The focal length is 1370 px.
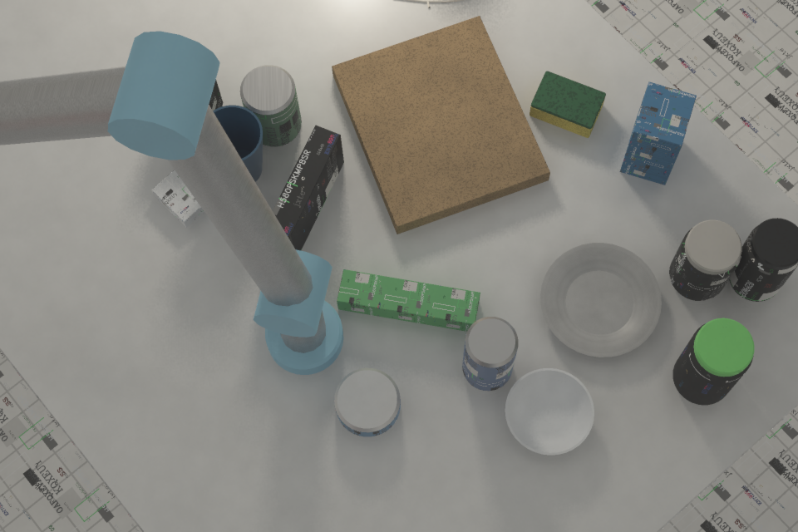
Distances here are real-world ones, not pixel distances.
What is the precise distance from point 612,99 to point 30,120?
0.95 m

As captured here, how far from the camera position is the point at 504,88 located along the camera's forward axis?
191.2cm

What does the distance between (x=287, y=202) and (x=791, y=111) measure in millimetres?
1335

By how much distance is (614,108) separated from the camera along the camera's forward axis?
6.337 ft

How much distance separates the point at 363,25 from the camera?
198.2 centimetres

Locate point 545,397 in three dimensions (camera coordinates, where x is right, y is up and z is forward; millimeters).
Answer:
(191, -172, 1789)

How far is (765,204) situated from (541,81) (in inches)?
13.81

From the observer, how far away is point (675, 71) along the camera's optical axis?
2760mm

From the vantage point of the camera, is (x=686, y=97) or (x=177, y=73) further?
(x=686, y=97)

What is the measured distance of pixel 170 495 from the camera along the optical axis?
175.7cm

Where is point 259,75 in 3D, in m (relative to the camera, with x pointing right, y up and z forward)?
(-0.186, 0.255, 1.834)

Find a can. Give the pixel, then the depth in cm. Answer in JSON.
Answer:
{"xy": [367, 402], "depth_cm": 175.8}

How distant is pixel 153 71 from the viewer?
45.33 inches

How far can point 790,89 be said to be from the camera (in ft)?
9.00

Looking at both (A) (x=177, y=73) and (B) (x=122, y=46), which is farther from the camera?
(B) (x=122, y=46)

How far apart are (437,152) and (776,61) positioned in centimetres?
116.0

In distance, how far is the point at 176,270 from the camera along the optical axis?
1.86 metres

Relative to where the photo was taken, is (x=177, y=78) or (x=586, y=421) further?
(x=586, y=421)
